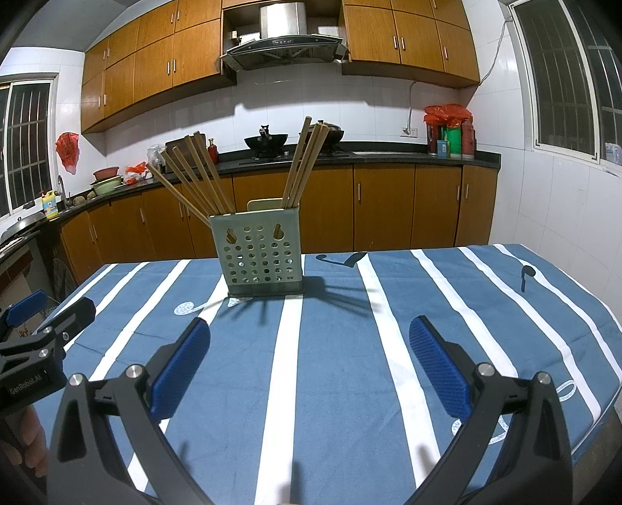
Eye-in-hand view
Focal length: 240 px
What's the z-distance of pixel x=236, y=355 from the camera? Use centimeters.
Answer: About 27.2 centimeters from the camera.
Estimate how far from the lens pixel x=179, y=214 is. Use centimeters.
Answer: Roughly 151.6 centimeters.
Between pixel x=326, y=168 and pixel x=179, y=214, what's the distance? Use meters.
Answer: Just about 1.052 meters.
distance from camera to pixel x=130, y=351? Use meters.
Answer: It's about 0.258 meters away.
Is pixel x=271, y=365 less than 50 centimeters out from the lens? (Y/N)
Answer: Y
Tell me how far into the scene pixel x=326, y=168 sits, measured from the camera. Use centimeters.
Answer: Its depth is about 142.1 centimeters.
